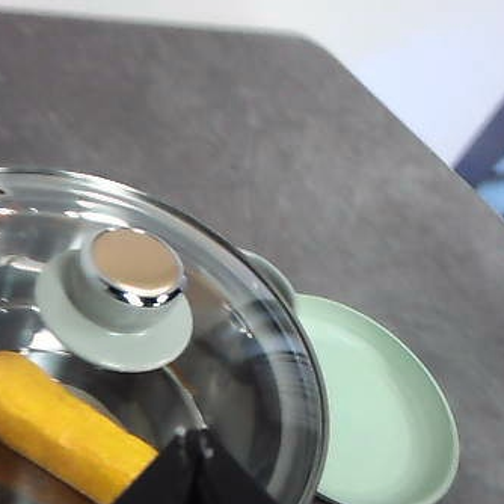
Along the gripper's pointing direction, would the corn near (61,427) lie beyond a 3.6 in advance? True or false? true
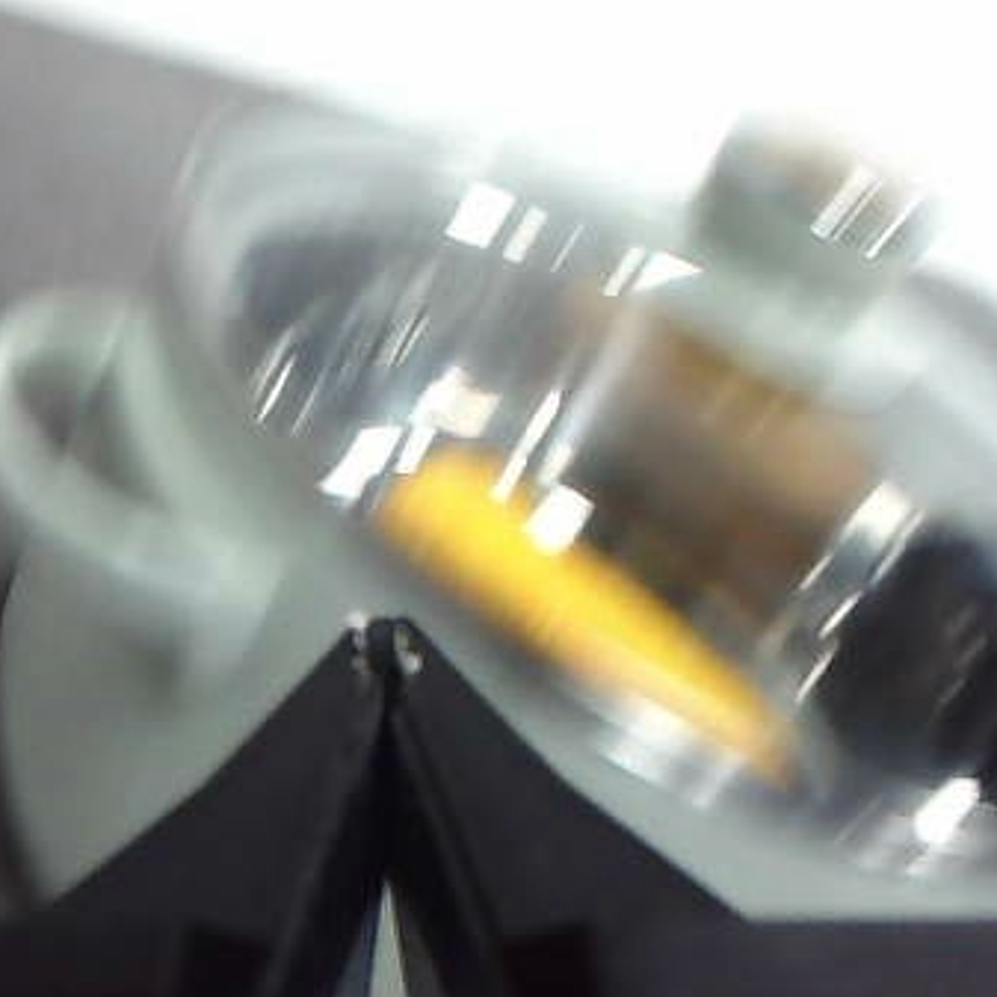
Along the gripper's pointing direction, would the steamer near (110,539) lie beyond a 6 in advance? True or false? false
